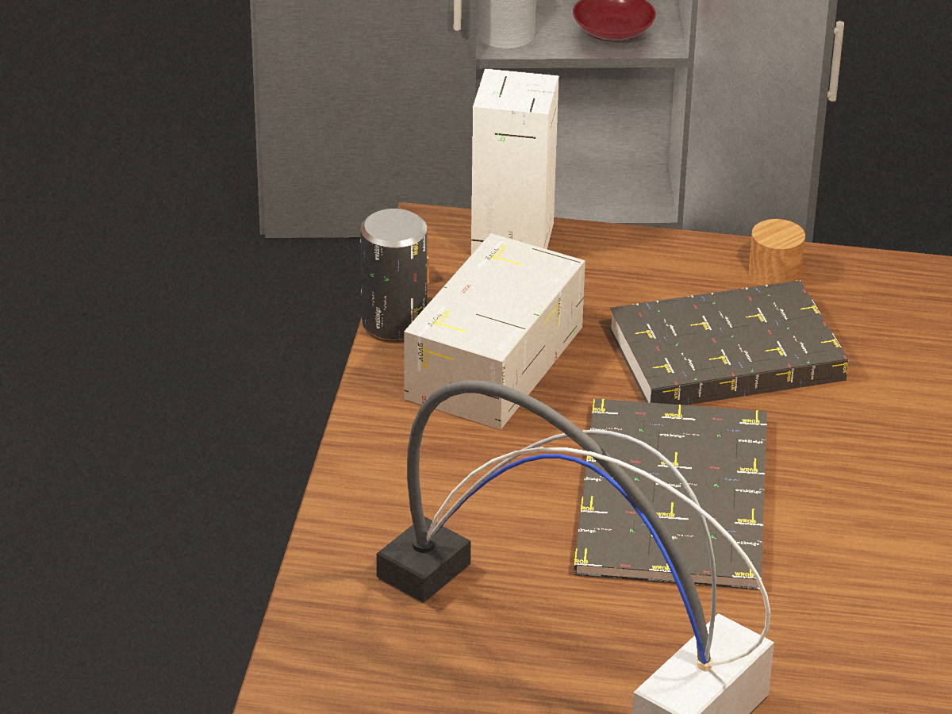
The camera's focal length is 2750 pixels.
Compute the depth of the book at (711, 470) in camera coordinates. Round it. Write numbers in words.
two hundred sixty centimetres
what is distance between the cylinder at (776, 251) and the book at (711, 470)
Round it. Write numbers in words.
thirty-three centimetres
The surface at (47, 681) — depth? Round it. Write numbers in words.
three hundred forty-four centimetres
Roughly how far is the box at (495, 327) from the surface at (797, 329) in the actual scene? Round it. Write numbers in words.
thirty-two centimetres
